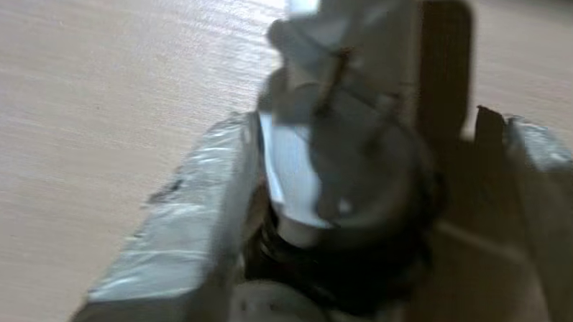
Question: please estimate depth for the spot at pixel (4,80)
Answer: 0.161 m from the camera.

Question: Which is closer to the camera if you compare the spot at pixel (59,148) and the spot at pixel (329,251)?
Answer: The spot at pixel (329,251) is nearer.

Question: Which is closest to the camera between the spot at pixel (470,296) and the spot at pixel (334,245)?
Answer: It looks like the spot at pixel (334,245) is nearer.

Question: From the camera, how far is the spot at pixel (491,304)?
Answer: Roughly 0.164 m from the viewpoint.

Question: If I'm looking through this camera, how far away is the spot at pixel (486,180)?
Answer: The camera is 0.152 m from the spot at pixel (486,180).

